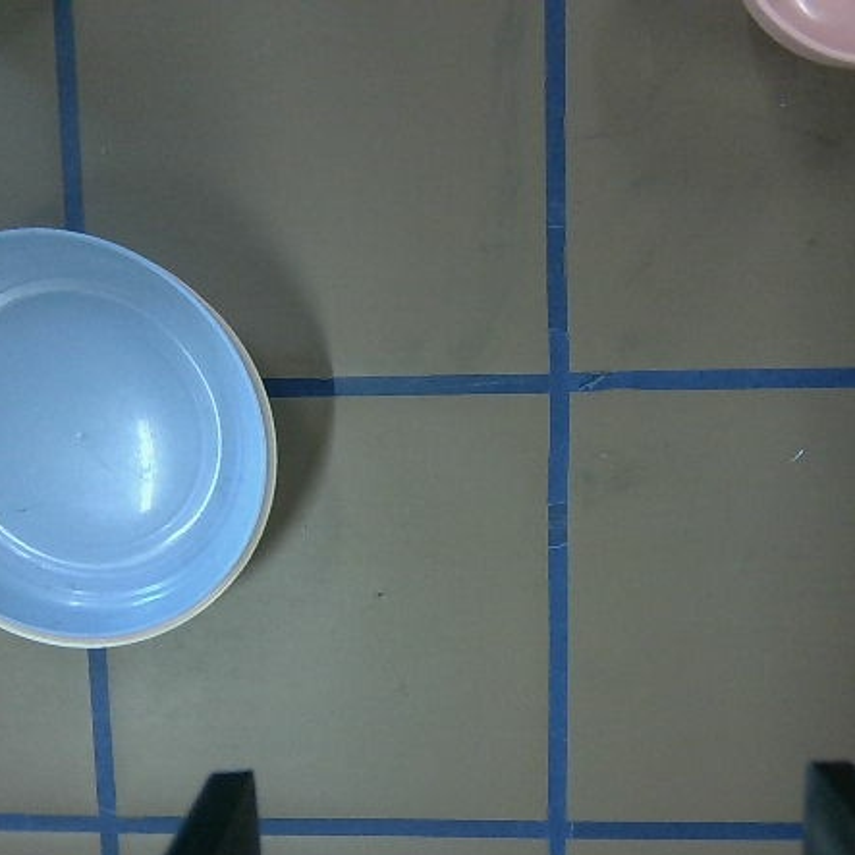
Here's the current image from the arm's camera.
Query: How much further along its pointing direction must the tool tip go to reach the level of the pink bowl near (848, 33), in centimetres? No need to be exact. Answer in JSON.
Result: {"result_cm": 28}
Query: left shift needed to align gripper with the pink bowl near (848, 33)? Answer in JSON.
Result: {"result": false}
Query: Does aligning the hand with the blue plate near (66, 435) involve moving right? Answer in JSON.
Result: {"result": false}
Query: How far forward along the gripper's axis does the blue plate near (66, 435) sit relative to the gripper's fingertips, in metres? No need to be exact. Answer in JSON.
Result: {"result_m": 0.31}
